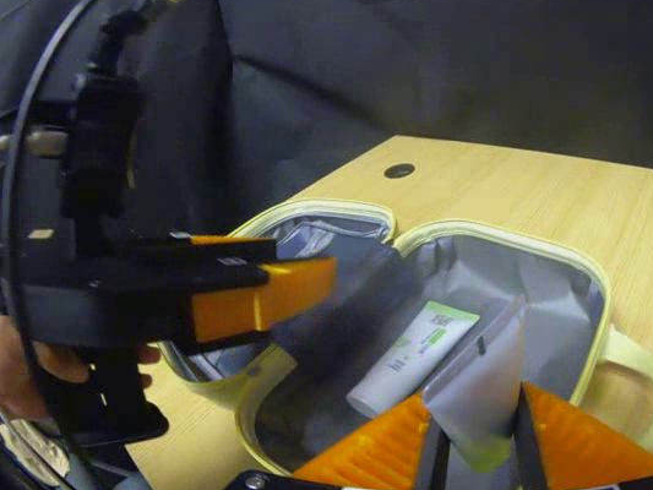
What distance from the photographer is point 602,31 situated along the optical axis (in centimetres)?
30.3

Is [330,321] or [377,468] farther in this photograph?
[330,321]

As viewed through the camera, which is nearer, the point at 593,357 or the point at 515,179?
the point at 593,357

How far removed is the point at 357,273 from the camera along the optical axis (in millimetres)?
331

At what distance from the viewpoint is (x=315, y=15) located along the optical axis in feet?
2.156

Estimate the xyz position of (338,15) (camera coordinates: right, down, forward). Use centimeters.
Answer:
(-1.7, -46.4, 61.6)

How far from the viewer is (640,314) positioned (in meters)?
0.254

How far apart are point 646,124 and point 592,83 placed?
9.2cm

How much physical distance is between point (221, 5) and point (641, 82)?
990 mm

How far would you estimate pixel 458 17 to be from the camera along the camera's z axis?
0.445 meters

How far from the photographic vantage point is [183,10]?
775 millimetres

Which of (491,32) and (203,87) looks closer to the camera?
(491,32)

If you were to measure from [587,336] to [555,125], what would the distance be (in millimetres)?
367

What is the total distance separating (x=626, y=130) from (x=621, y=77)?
3.38 inches

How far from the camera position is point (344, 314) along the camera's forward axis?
1.027ft

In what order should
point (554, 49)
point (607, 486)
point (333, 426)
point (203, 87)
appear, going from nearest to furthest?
point (607, 486), point (333, 426), point (554, 49), point (203, 87)

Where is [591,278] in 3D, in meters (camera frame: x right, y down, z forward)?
(0.193, 0.032, 0.245)

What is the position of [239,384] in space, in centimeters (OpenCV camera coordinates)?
(-7.2, 11.2, 27.2)

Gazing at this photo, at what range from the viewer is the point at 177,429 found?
0.346 metres

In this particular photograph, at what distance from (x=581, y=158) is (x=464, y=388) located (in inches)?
20.55

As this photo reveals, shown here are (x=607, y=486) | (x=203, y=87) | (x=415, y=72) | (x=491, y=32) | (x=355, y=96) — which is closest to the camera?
(x=607, y=486)

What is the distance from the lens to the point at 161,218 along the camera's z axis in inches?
35.59

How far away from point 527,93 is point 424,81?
18.8 cm
